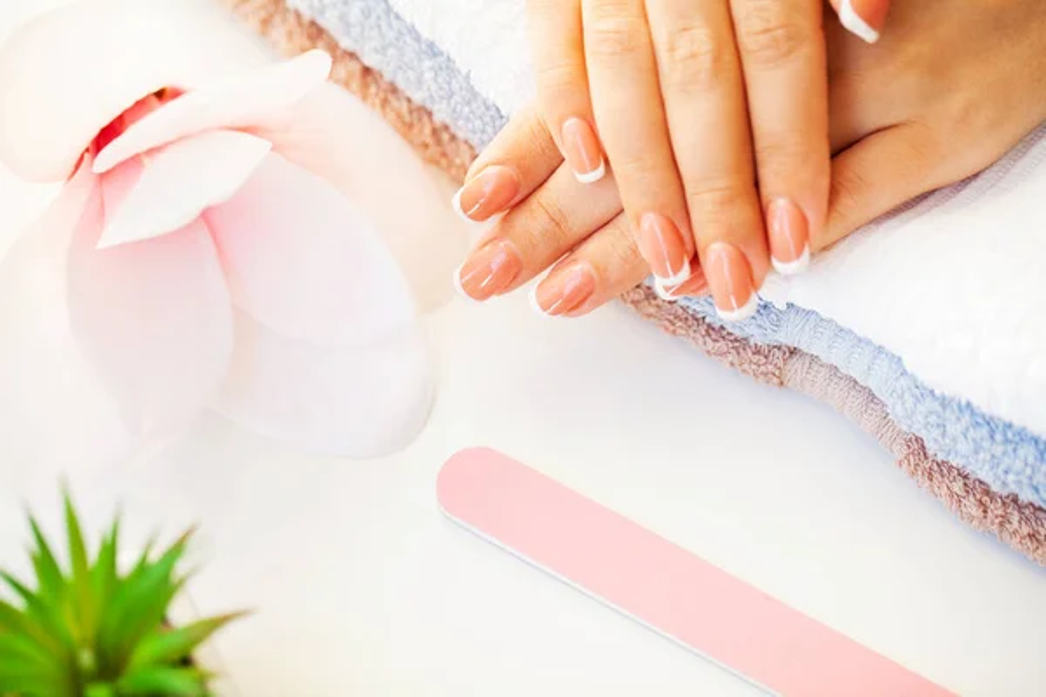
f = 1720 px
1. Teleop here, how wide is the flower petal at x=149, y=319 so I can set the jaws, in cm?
It measures about 4 cm.
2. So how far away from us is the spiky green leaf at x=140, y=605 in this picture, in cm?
About 34 cm from the camera.
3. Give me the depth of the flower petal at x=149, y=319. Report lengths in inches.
About 17 in from the camera.
